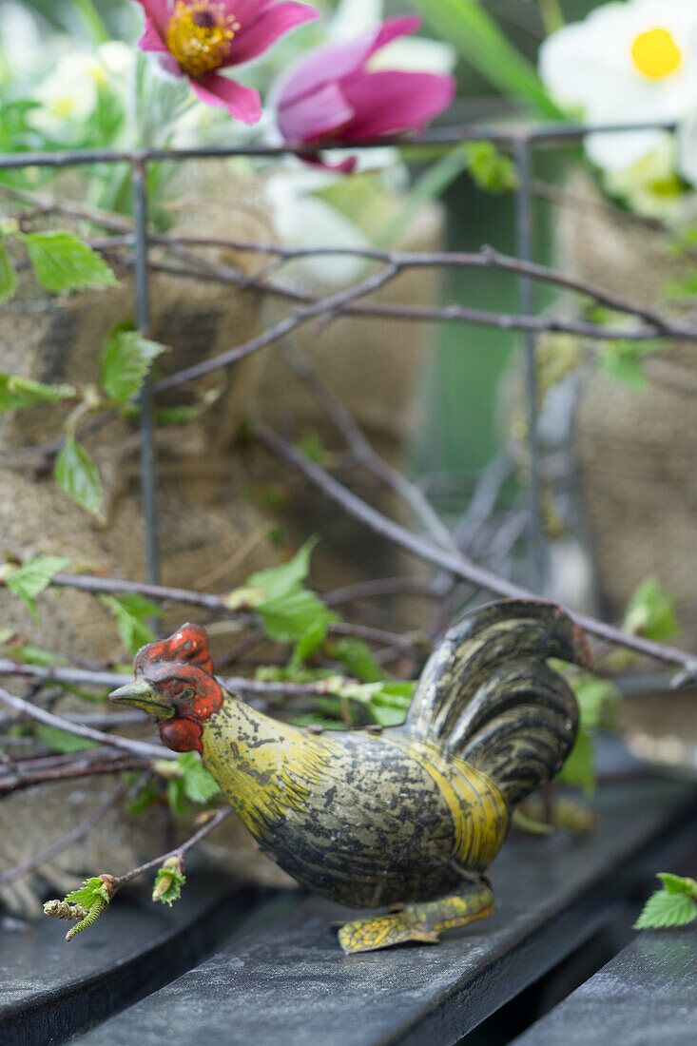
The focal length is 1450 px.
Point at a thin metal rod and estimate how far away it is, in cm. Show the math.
Pixel: (530, 358)
Endpoints: (520, 138), (539, 590)
Span in pixels = sqrt((539 - 520)^2 + (590 - 138)^2) = 452 px
True span: about 13.1 cm
Distance from the camera = focal length * true span / span in pixels = 1450 * 13.1 / 452 = 42.0 cm
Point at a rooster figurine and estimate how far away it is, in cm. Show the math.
Pixel: (387, 776)
Endpoints: (169, 746), (571, 746)
Span in pixels = 571 - 169 = 402 px
True span: about 8.9 cm
Distance from the camera = focal length * true span / span in pixels = 1450 * 8.9 / 402 = 32.1 cm
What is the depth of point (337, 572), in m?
0.55
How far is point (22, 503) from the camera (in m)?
0.39
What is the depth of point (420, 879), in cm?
32.2
